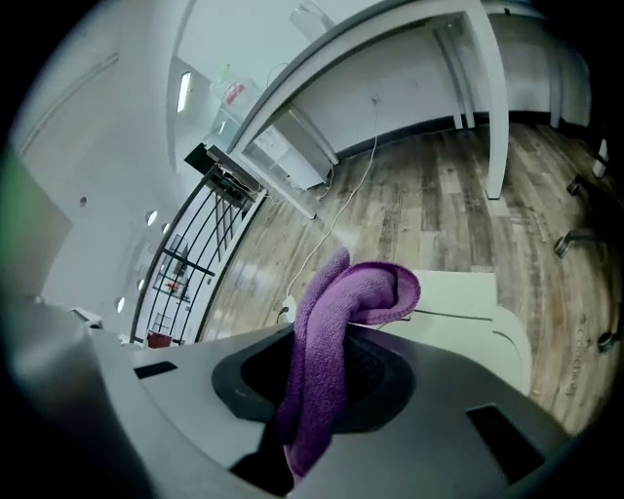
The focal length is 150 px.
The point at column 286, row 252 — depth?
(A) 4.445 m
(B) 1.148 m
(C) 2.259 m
(B) 1.148 m
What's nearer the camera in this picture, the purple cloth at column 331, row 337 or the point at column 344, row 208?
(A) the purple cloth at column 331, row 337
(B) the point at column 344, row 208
(A) the purple cloth at column 331, row 337
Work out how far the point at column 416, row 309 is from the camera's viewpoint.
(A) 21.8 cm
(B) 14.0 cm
(B) 14.0 cm
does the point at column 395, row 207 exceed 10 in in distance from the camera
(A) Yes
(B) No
(A) Yes
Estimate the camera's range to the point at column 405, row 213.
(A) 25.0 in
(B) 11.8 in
(A) 25.0 in
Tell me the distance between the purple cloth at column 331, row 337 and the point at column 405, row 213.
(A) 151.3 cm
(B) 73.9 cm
(B) 73.9 cm
